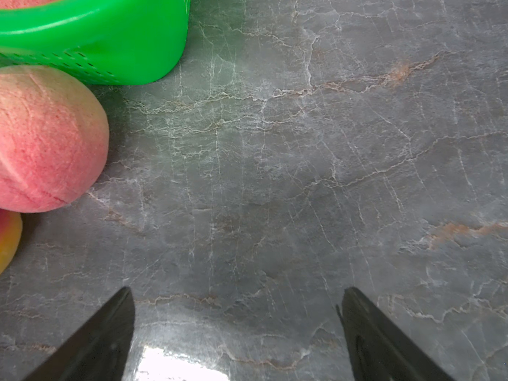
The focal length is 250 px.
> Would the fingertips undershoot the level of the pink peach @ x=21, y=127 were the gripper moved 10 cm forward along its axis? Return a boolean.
False
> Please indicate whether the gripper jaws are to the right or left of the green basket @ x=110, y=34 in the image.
right
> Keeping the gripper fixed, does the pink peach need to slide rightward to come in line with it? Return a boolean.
True
